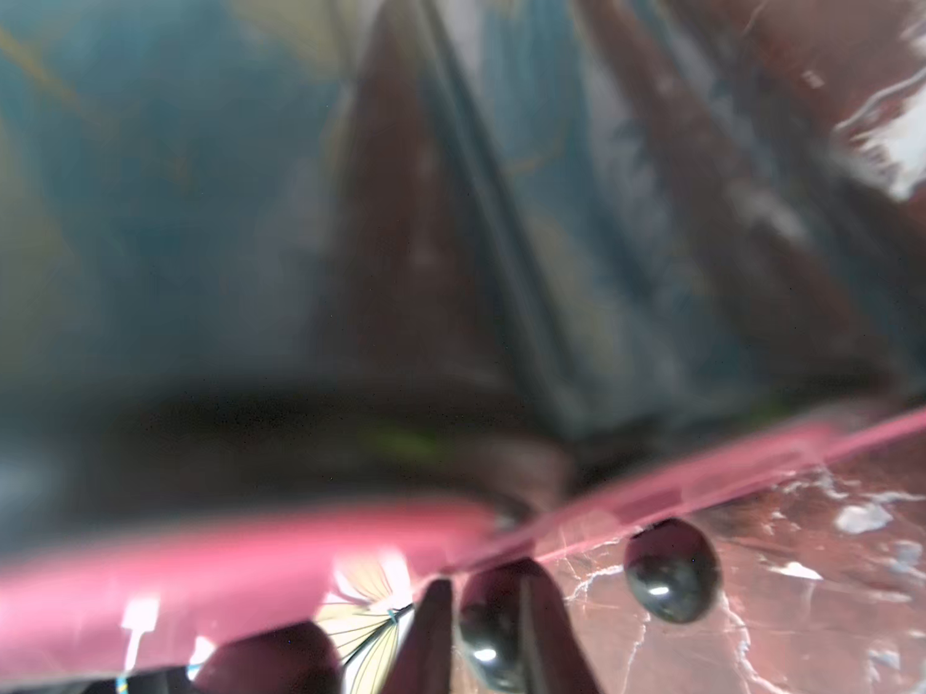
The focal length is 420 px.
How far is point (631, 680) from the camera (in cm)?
19.8
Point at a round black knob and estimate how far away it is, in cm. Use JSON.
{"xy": [673, 567], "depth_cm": 12.7}
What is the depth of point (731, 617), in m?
0.154
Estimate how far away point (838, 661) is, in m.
0.125
